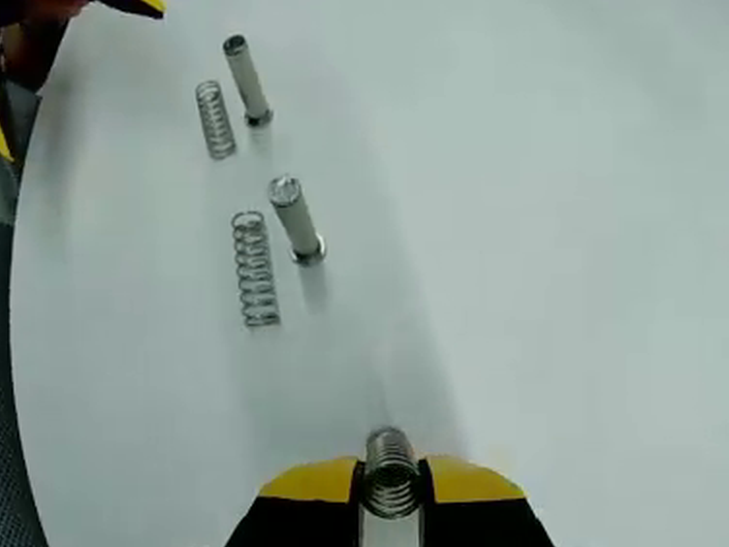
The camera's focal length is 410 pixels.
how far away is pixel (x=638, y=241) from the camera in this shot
19.0 centimeters
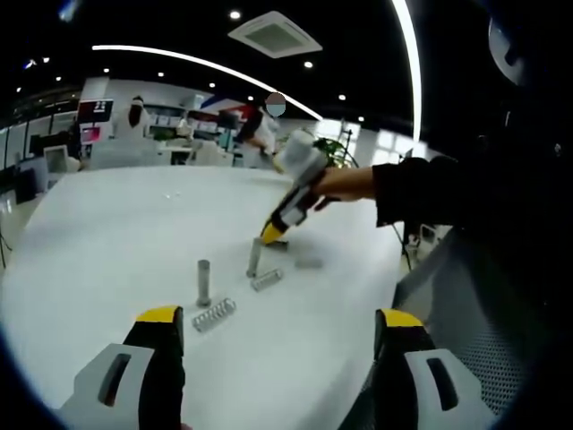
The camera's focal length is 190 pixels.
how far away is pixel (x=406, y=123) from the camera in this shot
343.3 centimeters
